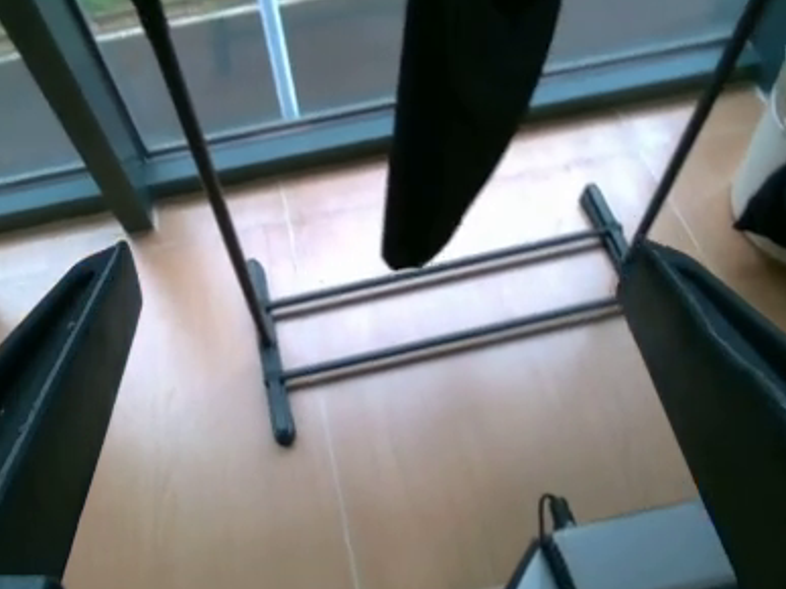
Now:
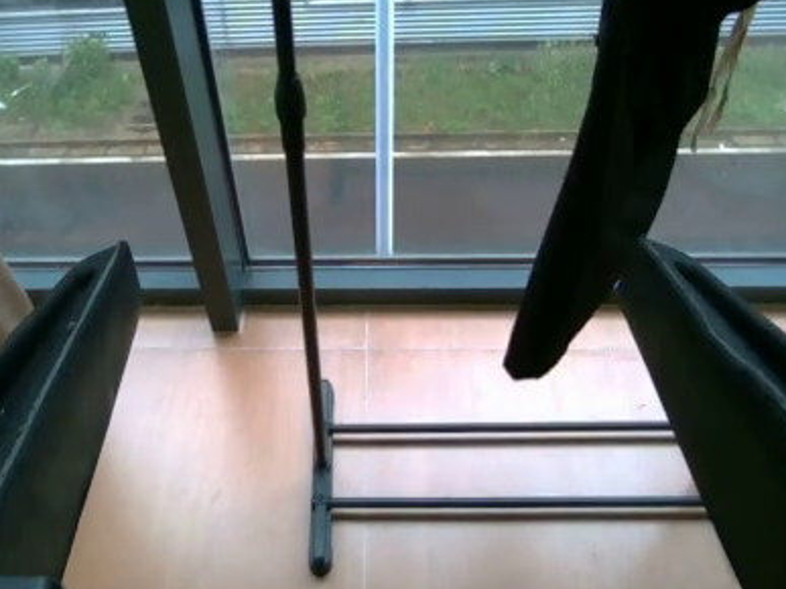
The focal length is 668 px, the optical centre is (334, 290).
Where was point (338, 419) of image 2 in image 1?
[273, 295]
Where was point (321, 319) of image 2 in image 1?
[233, 200]
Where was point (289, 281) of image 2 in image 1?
[193, 167]
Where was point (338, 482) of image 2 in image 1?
[285, 355]
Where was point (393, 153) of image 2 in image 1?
[277, 1]
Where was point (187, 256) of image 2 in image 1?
[79, 162]
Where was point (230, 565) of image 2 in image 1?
[200, 455]
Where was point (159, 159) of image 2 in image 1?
[17, 61]
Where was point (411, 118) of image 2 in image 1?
out of view
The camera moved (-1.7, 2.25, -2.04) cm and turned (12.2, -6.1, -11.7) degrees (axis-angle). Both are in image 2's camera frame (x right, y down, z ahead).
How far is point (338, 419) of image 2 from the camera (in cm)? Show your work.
Match in image 1: (273, 295)
Lens distortion: small
Without the rotation = (273, 295) rotated by (-12.2, 6.1, 11.7) degrees = (329, 433)
Parallax in y = 433 - 419 = 14 px
Pixels from centre = 433 - 290 = 143 px
Depth = (focal length * move down - pixels from centre * move ahead) / parallax = (668 * 2.25 - 143 * (-2.04)) / 14 = (1503 - (-291.72)) / 14 = 1794.72 / 14 = 128.2 cm
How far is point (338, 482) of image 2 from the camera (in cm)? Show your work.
Match in image 1: (285, 355)
Lens distortion: small
Without the rotation = (285, 355) rotated by (-12.2, 6.1, 11.7) degrees = (328, 498)
Parallax in y = 498 - 482 = 16 px
Pixels from centre = 498 - 290 = 208 px
Depth = (focal length * move down - pixels from centre * move ahead) / parallax = (668 * 2.25 - 208 * (-2.04)) / 16 = (1503 - (-424.32)) / 16 = 1927.32 / 16 = 120.5 cm
